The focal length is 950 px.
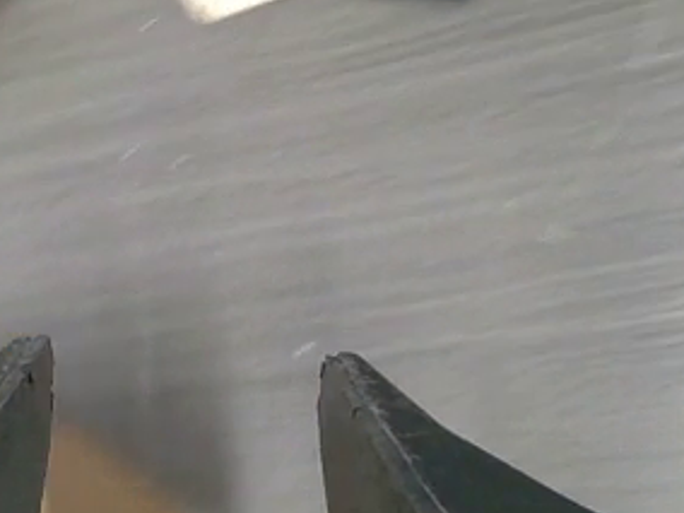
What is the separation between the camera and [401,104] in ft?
1.168

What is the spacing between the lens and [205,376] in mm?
342

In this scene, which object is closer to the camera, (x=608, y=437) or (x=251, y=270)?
(x=608, y=437)

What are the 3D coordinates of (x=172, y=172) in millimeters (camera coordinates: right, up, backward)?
(-67, 33, -364)

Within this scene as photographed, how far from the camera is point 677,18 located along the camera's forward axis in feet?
1.142

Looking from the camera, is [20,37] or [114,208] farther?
[20,37]

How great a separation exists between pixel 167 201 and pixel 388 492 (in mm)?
280

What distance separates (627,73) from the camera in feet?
1.135

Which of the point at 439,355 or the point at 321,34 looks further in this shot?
the point at 321,34

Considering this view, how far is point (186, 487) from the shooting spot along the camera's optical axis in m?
0.333

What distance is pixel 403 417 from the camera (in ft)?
0.372

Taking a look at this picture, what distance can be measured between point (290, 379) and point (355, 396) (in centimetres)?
21.9

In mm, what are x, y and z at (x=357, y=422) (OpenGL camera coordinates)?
(2, -20, -114)

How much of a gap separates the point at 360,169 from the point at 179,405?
0.358ft

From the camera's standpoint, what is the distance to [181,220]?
359 millimetres

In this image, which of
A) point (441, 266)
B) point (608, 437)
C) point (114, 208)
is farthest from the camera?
point (114, 208)

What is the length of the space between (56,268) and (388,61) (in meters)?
0.151

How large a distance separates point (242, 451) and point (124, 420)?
0.153 feet

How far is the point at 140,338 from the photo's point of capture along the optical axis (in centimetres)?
35.0

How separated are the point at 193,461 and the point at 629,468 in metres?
0.145

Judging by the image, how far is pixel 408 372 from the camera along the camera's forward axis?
0.332m

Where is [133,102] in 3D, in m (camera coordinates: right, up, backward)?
(-0.085, 0.062, -0.374)

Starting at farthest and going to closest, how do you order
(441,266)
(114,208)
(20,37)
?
(20,37), (114,208), (441,266)
